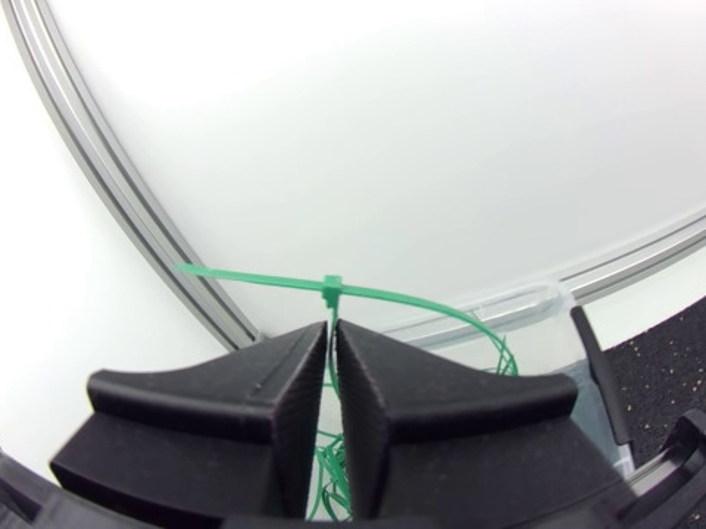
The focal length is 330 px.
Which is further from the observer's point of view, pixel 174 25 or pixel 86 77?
pixel 86 77

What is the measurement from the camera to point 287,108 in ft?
0.919

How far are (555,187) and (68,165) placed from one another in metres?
0.538

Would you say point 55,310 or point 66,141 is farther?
point 66,141

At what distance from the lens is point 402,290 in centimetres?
42.3

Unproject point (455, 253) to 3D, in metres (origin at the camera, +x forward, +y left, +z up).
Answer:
(0.382, -0.121, 0.012)

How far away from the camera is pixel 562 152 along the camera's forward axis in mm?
290

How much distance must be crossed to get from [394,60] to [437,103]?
0.181 feet

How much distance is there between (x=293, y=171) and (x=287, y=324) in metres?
0.231

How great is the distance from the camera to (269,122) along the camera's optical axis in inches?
11.39

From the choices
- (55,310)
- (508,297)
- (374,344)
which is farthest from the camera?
(508,297)

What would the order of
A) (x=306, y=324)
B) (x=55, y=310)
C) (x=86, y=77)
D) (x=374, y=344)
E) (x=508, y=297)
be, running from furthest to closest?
1. (x=306, y=324)
2. (x=508, y=297)
3. (x=86, y=77)
4. (x=55, y=310)
5. (x=374, y=344)

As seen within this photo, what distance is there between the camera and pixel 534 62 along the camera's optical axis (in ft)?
0.768

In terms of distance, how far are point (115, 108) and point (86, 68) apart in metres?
0.068

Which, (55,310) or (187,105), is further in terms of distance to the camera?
(187,105)

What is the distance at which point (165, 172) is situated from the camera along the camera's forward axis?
0.326m

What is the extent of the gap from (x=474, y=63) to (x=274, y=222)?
266mm

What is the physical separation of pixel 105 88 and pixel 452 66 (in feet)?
1.191

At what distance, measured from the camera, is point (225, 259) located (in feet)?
1.324

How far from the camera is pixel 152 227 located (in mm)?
329

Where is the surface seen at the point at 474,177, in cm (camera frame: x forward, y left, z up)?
(31.8, -12.6, 8.8)

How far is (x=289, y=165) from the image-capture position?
0.319m

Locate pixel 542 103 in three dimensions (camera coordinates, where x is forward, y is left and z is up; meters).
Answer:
(0.259, -0.187, 0.151)
